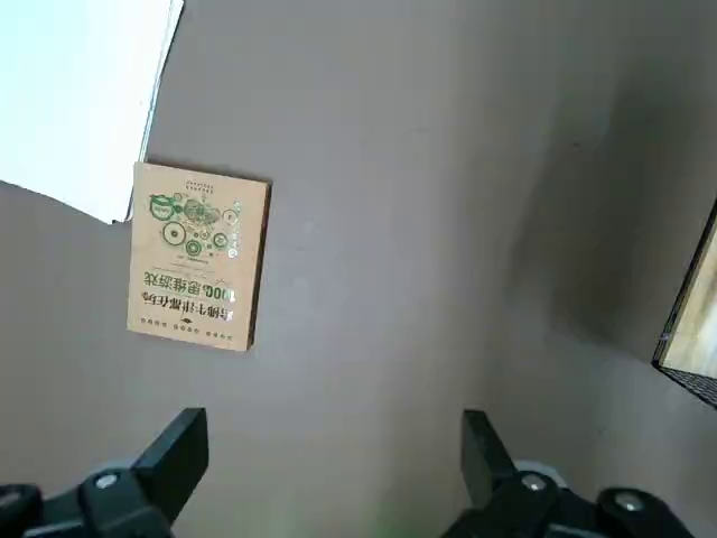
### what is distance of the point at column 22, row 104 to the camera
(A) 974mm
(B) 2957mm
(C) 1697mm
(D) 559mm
(D)

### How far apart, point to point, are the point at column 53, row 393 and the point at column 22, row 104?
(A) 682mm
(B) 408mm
(B)

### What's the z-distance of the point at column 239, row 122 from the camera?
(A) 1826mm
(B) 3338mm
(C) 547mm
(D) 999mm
(C)

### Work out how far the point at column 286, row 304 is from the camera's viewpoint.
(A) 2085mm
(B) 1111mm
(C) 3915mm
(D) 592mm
(D)

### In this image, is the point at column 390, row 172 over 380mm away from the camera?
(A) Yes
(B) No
(A)

